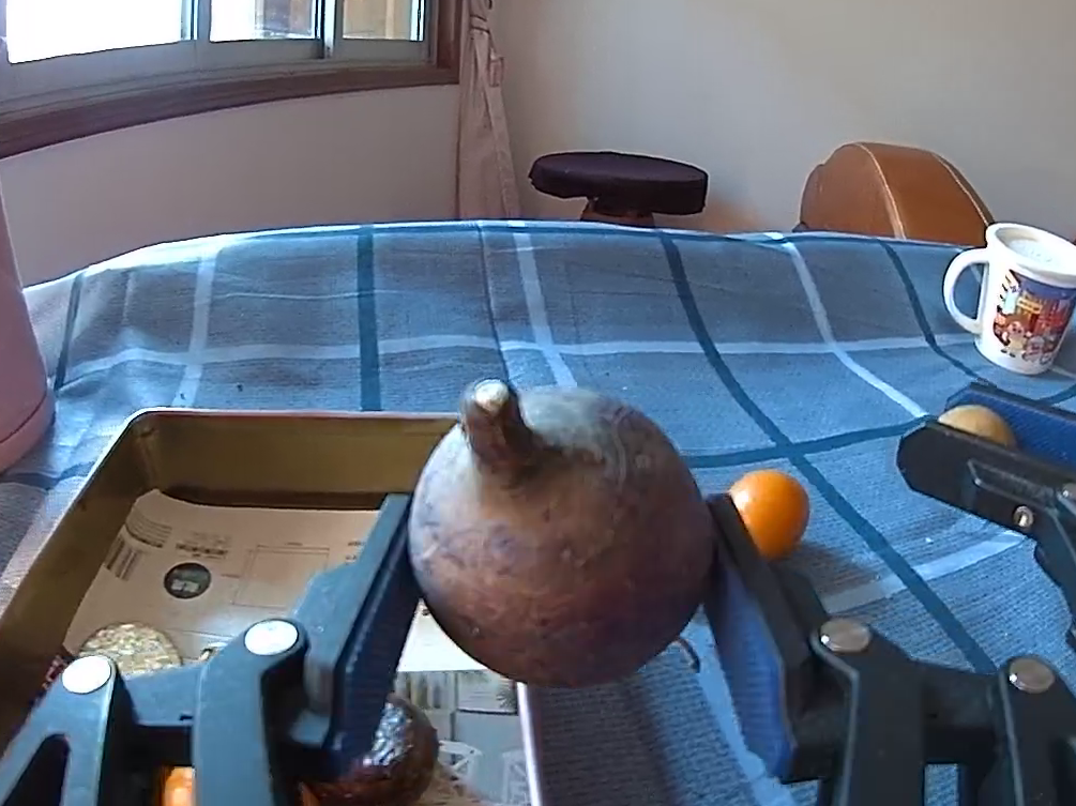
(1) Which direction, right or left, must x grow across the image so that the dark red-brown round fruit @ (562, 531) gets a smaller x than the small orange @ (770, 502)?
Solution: right
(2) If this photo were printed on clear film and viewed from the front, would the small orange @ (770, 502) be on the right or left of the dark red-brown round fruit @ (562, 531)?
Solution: right
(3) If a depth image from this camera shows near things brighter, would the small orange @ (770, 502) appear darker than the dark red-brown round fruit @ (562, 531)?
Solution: yes
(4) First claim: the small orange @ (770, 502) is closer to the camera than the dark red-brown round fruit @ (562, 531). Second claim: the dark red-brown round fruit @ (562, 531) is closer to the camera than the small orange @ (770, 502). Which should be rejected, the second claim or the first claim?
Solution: the first claim
